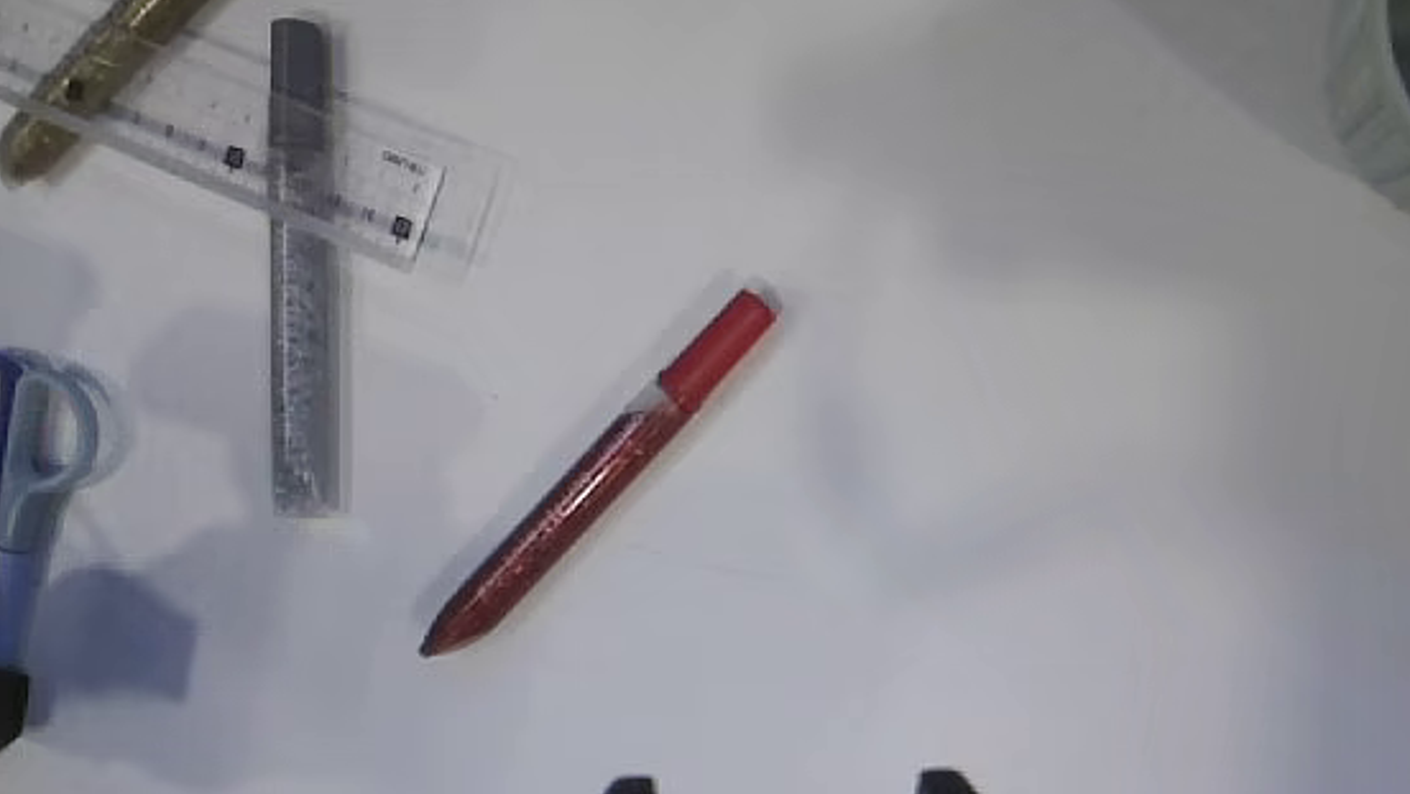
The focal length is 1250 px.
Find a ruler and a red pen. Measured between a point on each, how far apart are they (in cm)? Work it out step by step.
Ruler: at (412, 197), depth ≈ 33.6 cm
Red pen: at (690, 379), depth ≈ 31.7 cm
Difference in the image plane ≈ 9.1 cm
Depth difference = 33.6 − 31.7 = 1.9 cm
Total distance = √(difference in the image plane² + depth difference²) = √(9.1² + 1.9²) = 9.3 cm
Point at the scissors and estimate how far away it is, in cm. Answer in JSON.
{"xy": [31, 460], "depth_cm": 37.0}
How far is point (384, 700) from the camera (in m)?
0.354
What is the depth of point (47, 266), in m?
0.362
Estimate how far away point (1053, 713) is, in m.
0.318
